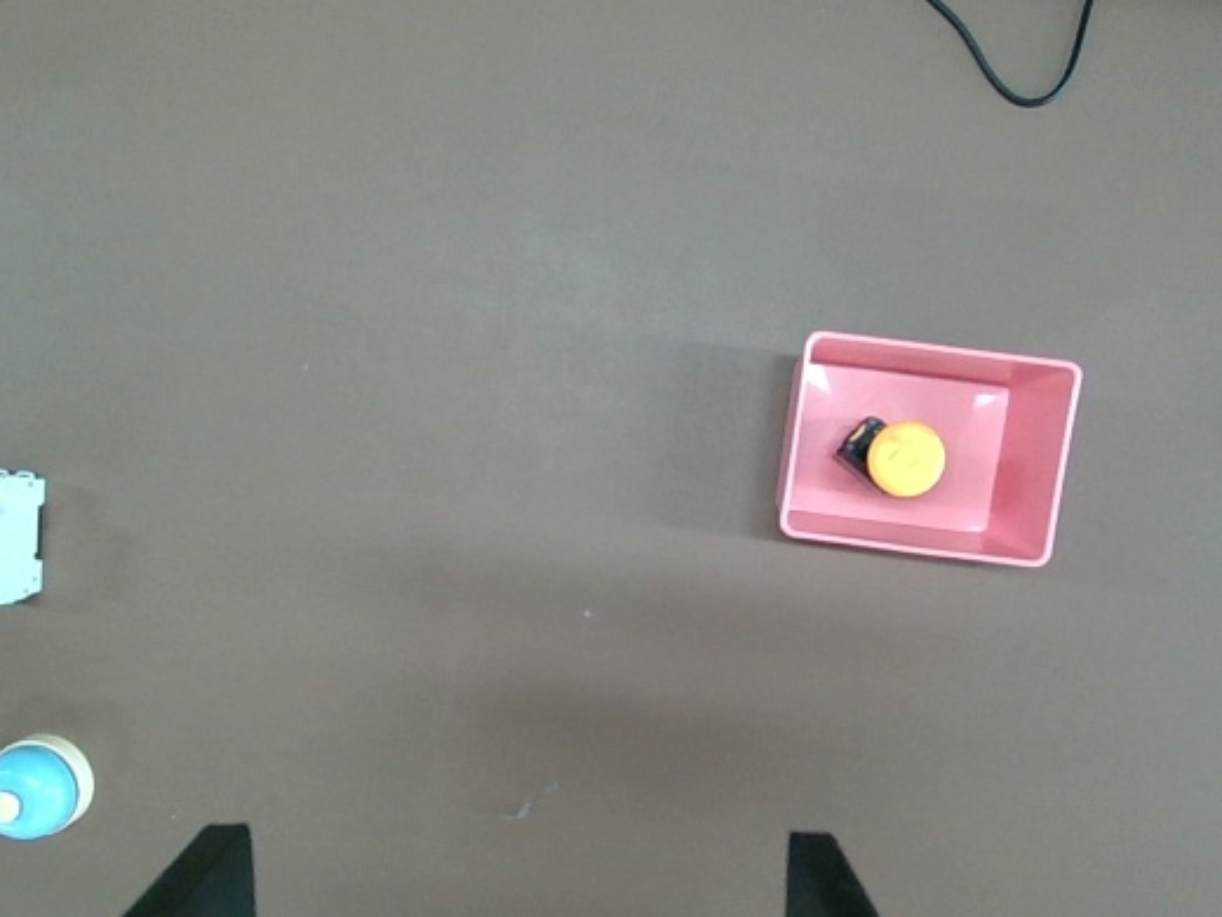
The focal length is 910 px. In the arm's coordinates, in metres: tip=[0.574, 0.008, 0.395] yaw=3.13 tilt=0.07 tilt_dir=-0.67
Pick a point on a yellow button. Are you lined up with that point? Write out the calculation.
Yellow button: at (903, 462)
Going straight down, the gripper lands at: (602, 573)
Error right in the picture ≈ 0.158 m
Error up in the picture ≈ 0.067 m
Picture right, in the arm's axes = (cos(yaw), sin(yaw)) = (cos(3.13), sin(3.13)) = (-1.000, 0.012)
Picture up, in the arm's axes = (-sin(yaw), cos(yaw)) = (-0.012, -1.000)
Move = error right · picture right + error up · picture up = 0.158 · (-1.000, 0.012) + 0.067 · (-0.012, -1.000) = (-0.159, -0.065) m
Goal = tip + move = (0.574, 0.008) + (-0.159, -0.065) = (0.415, -0.057) m
Distance to move = √((-0.159)² + (-0.065)²) = 0.172 m
Lined up (within 0.02 m)? 0.172 ≥ 0.02, so no
